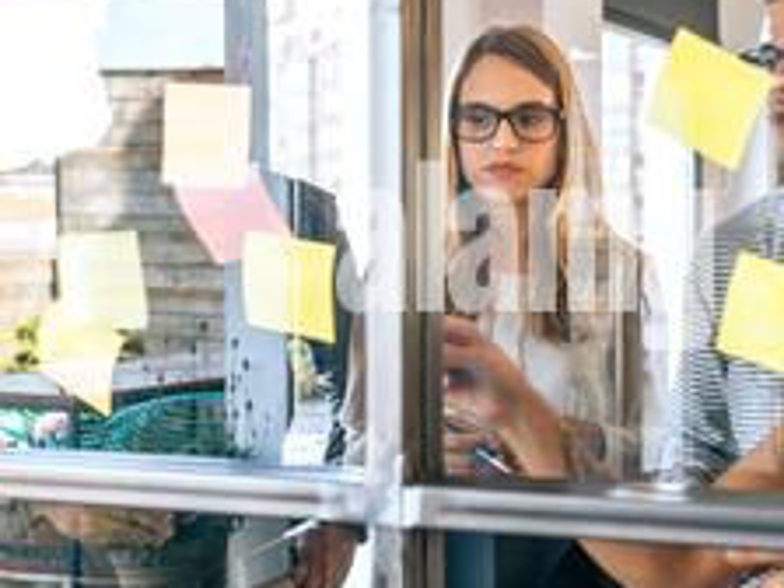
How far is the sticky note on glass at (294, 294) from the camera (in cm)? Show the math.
Endpoints: (290, 235), (290, 338)
Physical span ≈ 8.1 cm
Span in the image = 338 - 235 = 103 px
Focal length ≈ 1420 px
Distance from the camera = focal length × physical span / span in the image = 1420 × 8.1 / 103 = 111.7 cm
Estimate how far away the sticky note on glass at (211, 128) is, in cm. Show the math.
Endpoints: (205, 82), (205, 188)
Physical span ≈ 9.1 cm
Span in the image = 188 - 82 = 106 px
Distance from the camera = focal length × physical span / span in the image = 1420 × 9.1 / 106 = 121.9 cm
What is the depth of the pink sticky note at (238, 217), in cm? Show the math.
Endpoints: (180, 186), (223, 266)
Physical span ≈ 7.7 cm
Span in the image = √((223 - 180)² + (266 - 186)²) = 91 px
Distance from the camera = focal length × physical span / span in the image = 1420 × 7.7 / 91 = 120.2 cm
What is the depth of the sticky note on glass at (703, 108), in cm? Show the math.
Endpoints: (656, 72), (757, 122)
Physical span ≈ 8.1 cm
Span in the image = √((757 - 656)² + (122 - 72)²) = 113 px
Distance from the camera = focal length × physical span / span in the image = 1420 × 8.1 / 113 = 101.8 cm
